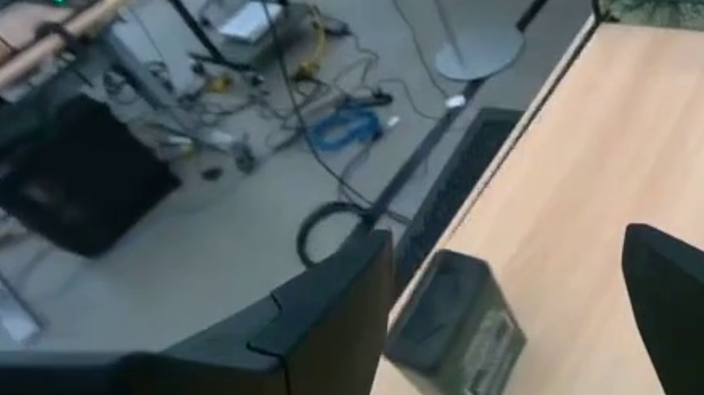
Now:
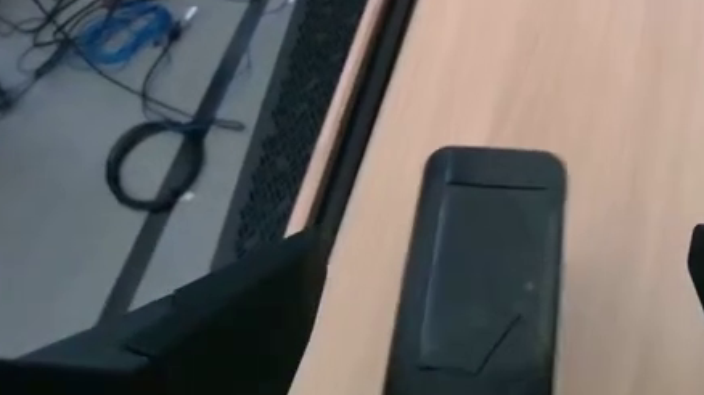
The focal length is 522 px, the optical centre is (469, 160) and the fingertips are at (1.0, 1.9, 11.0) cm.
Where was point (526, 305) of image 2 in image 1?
[447, 320]
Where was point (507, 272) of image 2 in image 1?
[445, 306]
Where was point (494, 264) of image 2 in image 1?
[441, 302]
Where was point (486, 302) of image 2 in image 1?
[432, 316]
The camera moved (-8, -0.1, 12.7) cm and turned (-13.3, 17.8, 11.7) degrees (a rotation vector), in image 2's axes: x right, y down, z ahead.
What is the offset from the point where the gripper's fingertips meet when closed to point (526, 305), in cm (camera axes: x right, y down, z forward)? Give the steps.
In image 1: (447, 320)
Lens distortion: small
With the camera's turn undone = (447, 320) rotated by (13.3, -17.8, -11.7) degrees = (304, 217)
Parallax in x = 304 − 526 = -222 px
Pixels from centre = 304 − 469 = -165 px
Depth = (focal length × move right − pixels from centre × move ahead) / parallax = (522 × (-8) − (-165) × 12.7) / (-222) = (-4176 − (-2095.5)) / (-222) = -2080.5 / (-222) = 9.4 cm
Right of the camera = (x − centre x) × depth / focal length = (526 − 469) × 9.4 / 522 = 1.0 cm
Down from the camera = (y − centre y) × depth / focal length = (305 − 160) × 9.4 / 522 = 2.6 cm
Offset = (right, down, depth) − fingertips = (1.0, 2.6, 9.4) − (1.0, 1.9, 11.0) = (0.0, 0.7, -1.6) cm
Is that point where the fingertips would close? yes
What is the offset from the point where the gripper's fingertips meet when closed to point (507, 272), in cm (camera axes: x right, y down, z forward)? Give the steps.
In image 1: (445, 306)
Lens distortion: small
With the camera's turn undone = (445, 306) rotated by (13.3, -17.8, -11.7) degrees = (299, 204)
Parallax in x = 299 − 507 = -208 px
Pixels from centre = 299 − 469 = -170 px
Depth = (focal length × move right − pixels from centre × move ahead) / parallax = (522 × (-8) − (-170) × 12.7) / (-208) = (-4176 − (-2159)) / (-208) = -2017 / (-208) = 9.7 cm
Right of the camera = (x − centre x) × depth / focal length = (507 − 469) × 9.7 / 522 = 0.7 cm
Down from the camera = (y − centre y) × depth / focal length = (272 − 160) × 9.7 / 522 = 2.1 cm
Offset = (right, down, depth) − fingertips = (0.7, 2.1, 9.7) − (1.0, 1.9, 11.0) = (-0.3, 0.2, -1.3) cm
Is that point where the fingertips would close? yes
